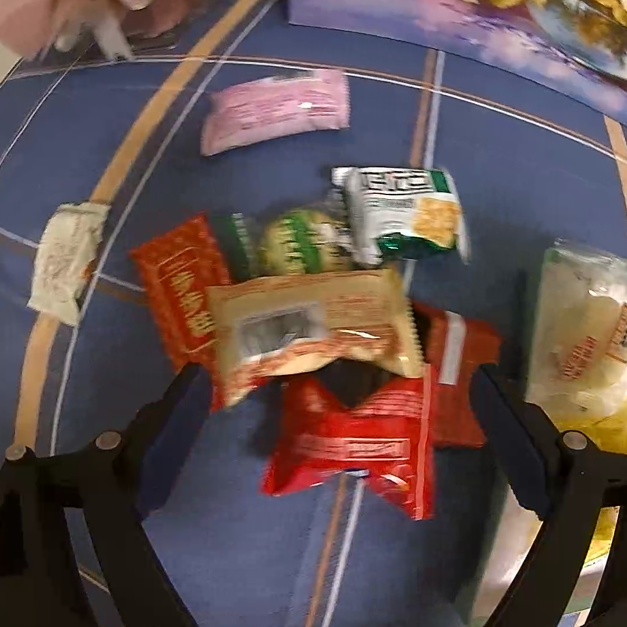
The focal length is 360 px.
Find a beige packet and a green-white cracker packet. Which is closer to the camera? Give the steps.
Beige packet: pixel (311, 329), depth ~ 14.8 cm
Green-white cracker packet: pixel (404, 214), depth ~ 19.4 cm
Comparison: 14.8 < 19.4
Closer to the camera: beige packet
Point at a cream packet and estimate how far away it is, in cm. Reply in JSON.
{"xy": [64, 263], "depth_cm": 19.1}
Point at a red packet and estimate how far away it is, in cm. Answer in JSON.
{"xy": [357, 446], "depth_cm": 13.6}
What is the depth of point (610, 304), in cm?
15.1
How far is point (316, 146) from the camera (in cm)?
24.4
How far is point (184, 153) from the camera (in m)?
0.242
